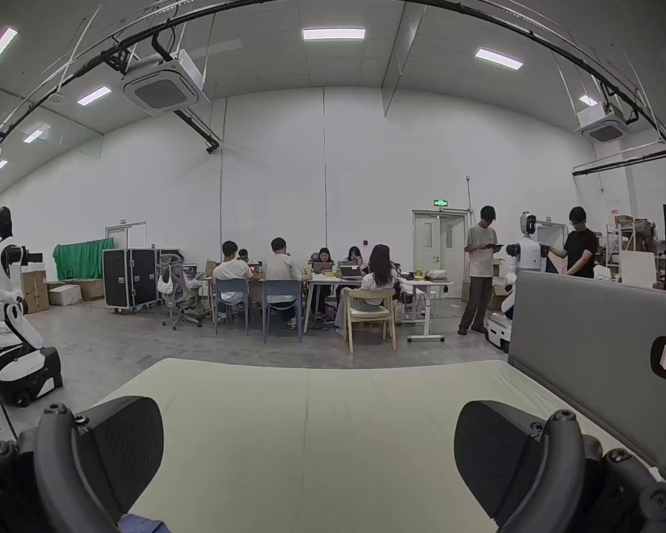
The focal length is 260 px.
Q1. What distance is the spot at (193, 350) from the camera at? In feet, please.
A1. 8.9 feet

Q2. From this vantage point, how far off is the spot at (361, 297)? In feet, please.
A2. 9.3 feet

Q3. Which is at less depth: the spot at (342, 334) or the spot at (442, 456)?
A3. The spot at (442, 456)

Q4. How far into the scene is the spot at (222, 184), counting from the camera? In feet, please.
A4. 19.7 feet

